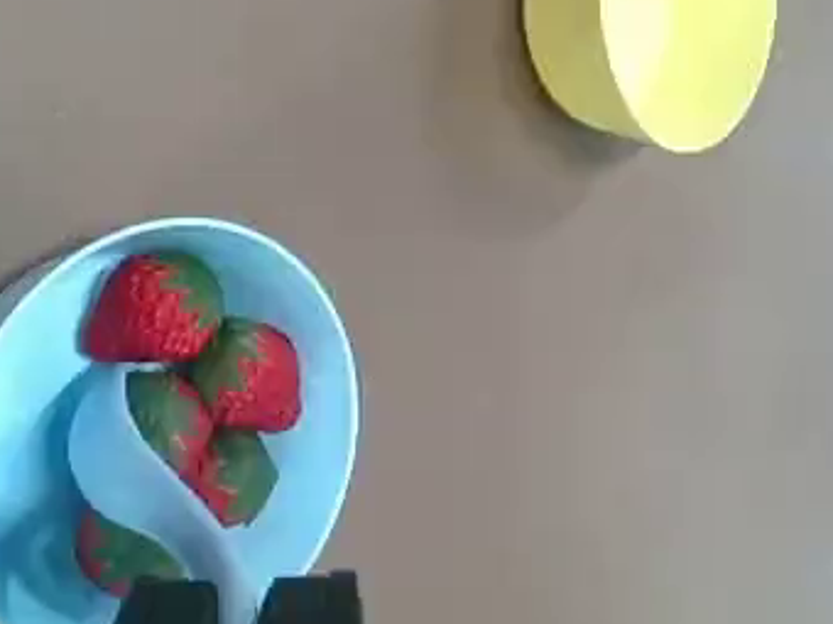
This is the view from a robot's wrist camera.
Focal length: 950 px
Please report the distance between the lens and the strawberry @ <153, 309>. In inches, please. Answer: 9.6
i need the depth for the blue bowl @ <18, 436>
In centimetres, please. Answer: 25.4
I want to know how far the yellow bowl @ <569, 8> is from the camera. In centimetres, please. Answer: 33.8
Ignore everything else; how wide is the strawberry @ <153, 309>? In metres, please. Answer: 0.035
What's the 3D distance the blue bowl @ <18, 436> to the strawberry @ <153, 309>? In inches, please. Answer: 2.0
